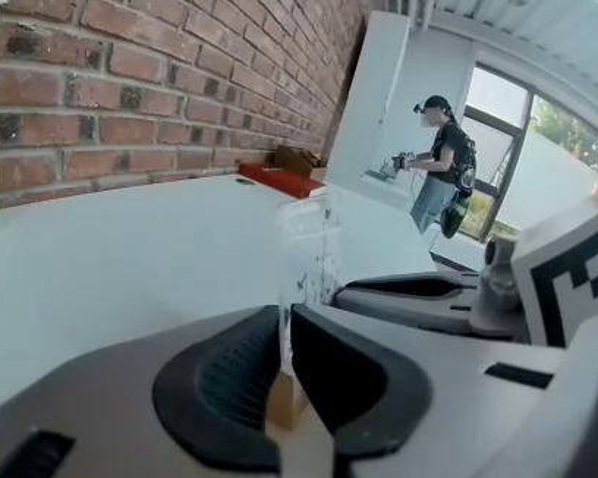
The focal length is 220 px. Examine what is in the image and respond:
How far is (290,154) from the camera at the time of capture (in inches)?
29.48

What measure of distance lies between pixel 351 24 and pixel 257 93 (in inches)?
38.12

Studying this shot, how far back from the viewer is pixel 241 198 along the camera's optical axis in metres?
0.48

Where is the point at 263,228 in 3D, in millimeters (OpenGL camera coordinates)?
(-65, 19, -394)

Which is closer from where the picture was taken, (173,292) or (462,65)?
(173,292)

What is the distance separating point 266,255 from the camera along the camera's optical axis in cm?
32.0

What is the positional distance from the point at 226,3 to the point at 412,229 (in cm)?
81.5

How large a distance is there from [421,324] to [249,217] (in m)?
0.35

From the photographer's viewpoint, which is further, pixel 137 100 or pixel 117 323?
pixel 137 100

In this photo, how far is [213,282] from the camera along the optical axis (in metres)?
0.24

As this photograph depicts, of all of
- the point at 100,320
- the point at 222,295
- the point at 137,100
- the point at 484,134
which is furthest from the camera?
the point at 484,134

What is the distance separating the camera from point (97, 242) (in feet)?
0.68

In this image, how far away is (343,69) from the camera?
3.700 feet

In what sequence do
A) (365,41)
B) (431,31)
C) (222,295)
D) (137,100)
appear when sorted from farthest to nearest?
(431,31), (365,41), (137,100), (222,295)

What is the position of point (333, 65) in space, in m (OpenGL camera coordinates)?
(0.201, 0.917, -0.958)

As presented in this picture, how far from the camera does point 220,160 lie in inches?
22.19

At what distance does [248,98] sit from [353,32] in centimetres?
109.7

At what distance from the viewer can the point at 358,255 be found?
41.0 centimetres

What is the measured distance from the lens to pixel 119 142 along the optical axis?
0.29 meters

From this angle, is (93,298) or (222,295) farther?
(222,295)

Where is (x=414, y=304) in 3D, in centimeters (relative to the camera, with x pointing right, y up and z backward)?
(7.2, -4.3, -13.3)

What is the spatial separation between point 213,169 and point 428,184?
1571mm

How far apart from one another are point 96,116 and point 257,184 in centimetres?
43.7
